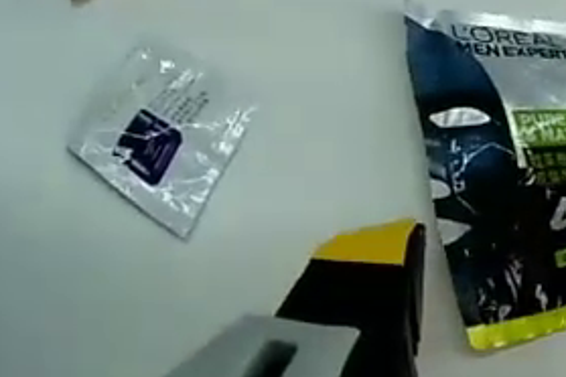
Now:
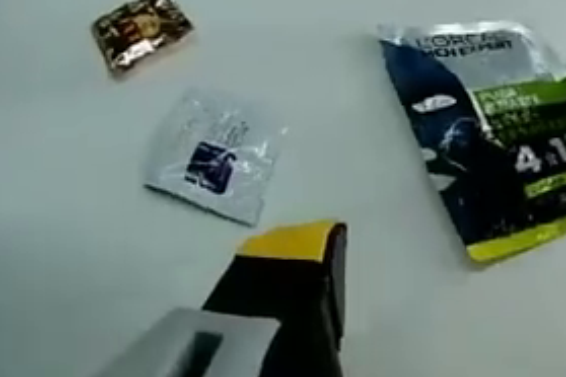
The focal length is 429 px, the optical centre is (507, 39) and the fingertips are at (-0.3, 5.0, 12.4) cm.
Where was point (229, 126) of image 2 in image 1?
[184, 95]
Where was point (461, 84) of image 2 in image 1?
[499, 96]
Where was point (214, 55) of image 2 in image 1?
out of view
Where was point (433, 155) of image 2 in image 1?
[444, 190]
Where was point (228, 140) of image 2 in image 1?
[177, 114]
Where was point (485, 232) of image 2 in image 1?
[494, 309]
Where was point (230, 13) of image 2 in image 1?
out of view
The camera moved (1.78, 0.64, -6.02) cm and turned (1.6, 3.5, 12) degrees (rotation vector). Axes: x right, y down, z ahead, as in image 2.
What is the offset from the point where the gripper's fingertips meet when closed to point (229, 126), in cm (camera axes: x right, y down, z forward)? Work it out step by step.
Match in image 1: (184, 95)
Lens distortion: too large to triangulate
Depth by eye: about 17.9 cm
Right of the camera: about -13.9 cm
Down from the camera: about 4.4 cm
Offset = (right, down, depth) - fingertips = (-13.9, 4.4, 17.9) - (-0.3, 5.0, 12.4) = (-13.6, -0.6, 5.5) cm
If I closed now, would that point be between the fingertips? no
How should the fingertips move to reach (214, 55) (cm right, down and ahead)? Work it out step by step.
Match in image 1: out of view, so can't triangulate
Depth by eye: about 20.7 cm
Right of the camera: about -17.1 cm
Down from the camera: about 1.0 cm
Offset = (right, down, depth) - fingertips = (-17.1, 1.0, 20.7) - (-0.3, 5.0, 12.4) = (-16.8, -4.0, 8.3) cm
If I closed now, would that point be between the fingertips? no
